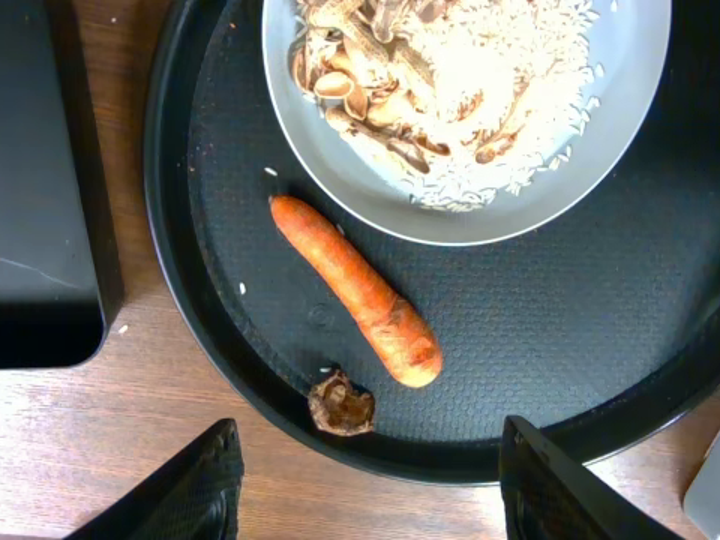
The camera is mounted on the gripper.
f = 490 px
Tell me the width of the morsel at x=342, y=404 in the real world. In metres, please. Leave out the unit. 0.040
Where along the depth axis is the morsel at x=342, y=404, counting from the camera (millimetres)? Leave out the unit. 284
